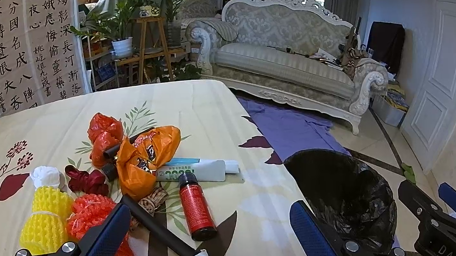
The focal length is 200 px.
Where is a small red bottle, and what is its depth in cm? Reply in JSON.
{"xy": [202, 228], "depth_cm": 15.7}
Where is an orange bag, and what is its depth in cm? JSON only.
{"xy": [154, 148], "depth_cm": 20.3}
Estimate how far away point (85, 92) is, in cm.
106.5
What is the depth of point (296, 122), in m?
1.499
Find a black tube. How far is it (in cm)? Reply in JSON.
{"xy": [166, 236], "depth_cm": 15.6}
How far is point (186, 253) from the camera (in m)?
0.149
